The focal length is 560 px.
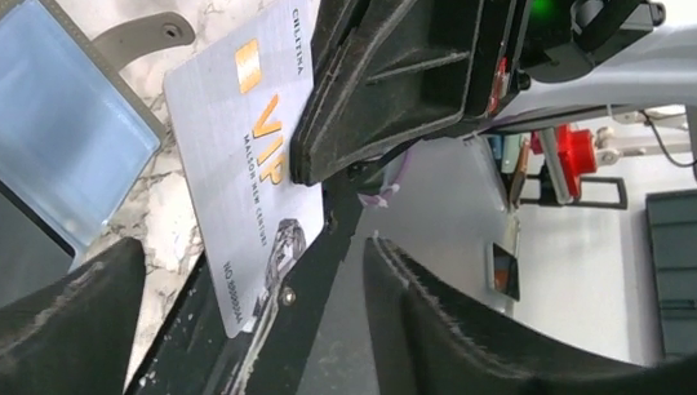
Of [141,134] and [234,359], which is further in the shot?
[234,359]

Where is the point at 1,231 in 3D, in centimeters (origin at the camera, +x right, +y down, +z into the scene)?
(-13.6, 1.4, 20.5)

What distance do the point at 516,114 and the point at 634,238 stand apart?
2563 mm

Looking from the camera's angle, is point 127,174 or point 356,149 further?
point 127,174

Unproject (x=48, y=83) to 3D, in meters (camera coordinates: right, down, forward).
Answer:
(-0.136, -0.052, 0.237)

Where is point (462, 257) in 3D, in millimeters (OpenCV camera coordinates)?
(142, 75, 733)

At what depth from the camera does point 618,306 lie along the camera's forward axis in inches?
100.70

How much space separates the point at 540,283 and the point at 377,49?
9.129 feet

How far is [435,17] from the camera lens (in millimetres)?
191

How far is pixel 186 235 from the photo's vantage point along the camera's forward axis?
1.038ft

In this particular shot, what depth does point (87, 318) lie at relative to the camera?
3.85 inches

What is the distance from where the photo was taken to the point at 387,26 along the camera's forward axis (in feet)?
0.538

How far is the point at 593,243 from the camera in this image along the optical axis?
9.062 feet

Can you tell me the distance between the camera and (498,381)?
0.065 meters

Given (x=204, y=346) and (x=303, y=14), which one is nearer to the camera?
(x=303, y=14)

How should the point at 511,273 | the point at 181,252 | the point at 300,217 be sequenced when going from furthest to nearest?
the point at 511,273 → the point at 181,252 → the point at 300,217

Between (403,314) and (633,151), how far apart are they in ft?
4.846

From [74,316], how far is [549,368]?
0.243ft

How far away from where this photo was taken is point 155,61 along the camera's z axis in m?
0.310

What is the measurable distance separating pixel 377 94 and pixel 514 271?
0.786 m

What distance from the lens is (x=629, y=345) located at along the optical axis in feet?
8.077

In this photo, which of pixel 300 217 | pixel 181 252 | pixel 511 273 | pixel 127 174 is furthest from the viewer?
pixel 511 273

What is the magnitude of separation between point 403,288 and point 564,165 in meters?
1.438
